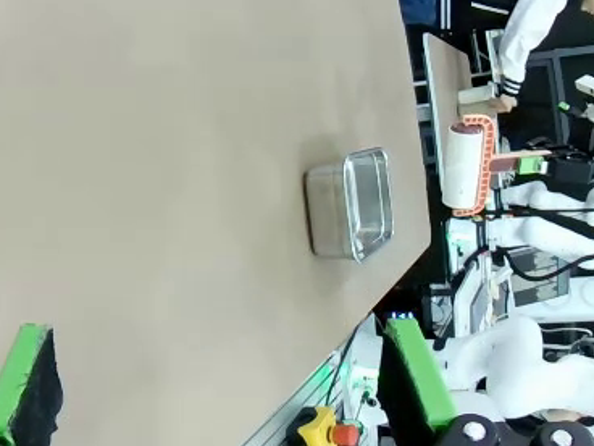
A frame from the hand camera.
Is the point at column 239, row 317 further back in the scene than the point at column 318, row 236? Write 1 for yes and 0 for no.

0

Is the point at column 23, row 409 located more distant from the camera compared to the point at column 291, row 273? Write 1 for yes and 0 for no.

0

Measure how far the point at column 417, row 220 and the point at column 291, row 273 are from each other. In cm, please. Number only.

59.3

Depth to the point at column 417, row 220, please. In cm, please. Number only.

117.5

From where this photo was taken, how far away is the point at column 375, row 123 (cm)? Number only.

96.3

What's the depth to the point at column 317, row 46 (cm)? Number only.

75.3

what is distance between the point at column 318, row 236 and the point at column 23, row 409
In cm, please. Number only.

57.7

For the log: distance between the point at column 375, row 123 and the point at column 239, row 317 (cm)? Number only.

52.7

